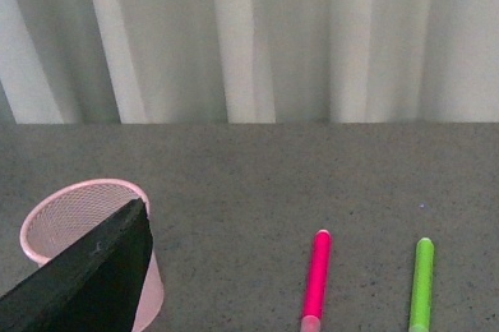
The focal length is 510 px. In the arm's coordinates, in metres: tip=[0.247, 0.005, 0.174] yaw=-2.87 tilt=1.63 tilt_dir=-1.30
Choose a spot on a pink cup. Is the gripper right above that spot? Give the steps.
Pink cup: pixel (63, 217)
Going straight down, the gripper lands: below the picture
Error right in the picture ≈ -0.208 m
Error up in the picture ≈ 0.233 m
Picture right, in the arm's axes = (cos(yaw), sin(yaw)) = (cos(-2.87), sin(-2.87)) = (-0.963, -0.268)
Picture up, in the arm's axes = (-sin(yaw), cos(yaw)) = (0.268, -0.963)
Move = error right · picture right + error up · picture up = -0.208 · (-0.963, -0.268) + 0.233 · (0.268, -0.963) = (0.263, -0.169) m
New position = tip + move = (0.247, 0.005) + (0.263, -0.169) = (0.510, -0.164) m
Distance to move = √(0.263² + (-0.169)²) = 0.313 m
Lined up (within 0.02 m)? 0.313 ≥ 0.02, so no
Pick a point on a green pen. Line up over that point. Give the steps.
Green pen: pixel (424, 266)
Going straight down, the gripper lands: below the picture
Error right in the picture ≈ 0.083 m
Error up in the picture ≈ 0.251 m
Picture right, in the arm's axes = (cos(yaw), sin(yaw)) = (cos(-2.87), sin(-2.87)) = (-0.963, -0.268)
Picture up, in the arm's axes = (-sin(yaw), cos(yaw)) = (0.268, -0.963)
Move = error right · picture right + error up · picture up = 0.083 · (-0.963, -0.268) + 0.251 · (0.268, -0.963) = (-0.013, -0.264) m
New position = tip + move = (0.247, 0.005) + (-0.013, -0.264) = (0.234, -0.259) m
Distance to move = √((-0.013)² + (-0.264)²) = 0.264 m
Lined up to begin with (within 0.02 m)? 0.264 ≥ 0.02, so no
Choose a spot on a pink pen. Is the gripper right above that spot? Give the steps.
Pink pen: pixel (322, 249)
Going straight down, the gripper lands: below the picture
Error right in the picture ≈ -0.005 m
Error up in the picture ≈ 0.272 m
Picture right, in the arm's axes = (cos(yaw), sin(yaw)) = (cos(-2.87), sin(-2.87)) = (-0.963, -0.268)
Picture up, in the arm's axes = (-sin(yaw), cos(yaw)) = (0.268, -0.963)
Move = error right · picture right + error up · picture up = -0.005 · (-0.963, -0.268) + 0.272 · (0.268, -0.963) = (0.078, -0.261) m
New position = tip + move = (0.247, 0.005) + (0.078, -0.261) = (0.325, -0.256) m
Distance to move = √(0.078² + (-0.261)²) = 0.272 m
Lined up (within 0.02 m)? 0.272 ≥ 0.02, so no
